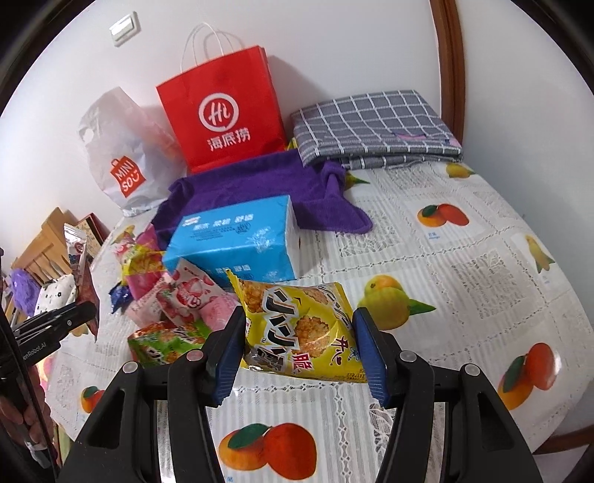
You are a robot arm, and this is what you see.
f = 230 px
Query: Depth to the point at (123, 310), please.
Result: 26.5 centimetres
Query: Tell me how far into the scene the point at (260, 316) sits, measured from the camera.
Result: 9.7 centimetres
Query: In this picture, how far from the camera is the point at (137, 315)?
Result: 22.1 centimetres
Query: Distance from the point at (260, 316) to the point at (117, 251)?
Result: 32.8 centimetres
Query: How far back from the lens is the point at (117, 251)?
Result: 27.6 centimetres
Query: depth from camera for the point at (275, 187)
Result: 40.1 centimetres
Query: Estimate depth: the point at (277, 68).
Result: 40.5 centimetres
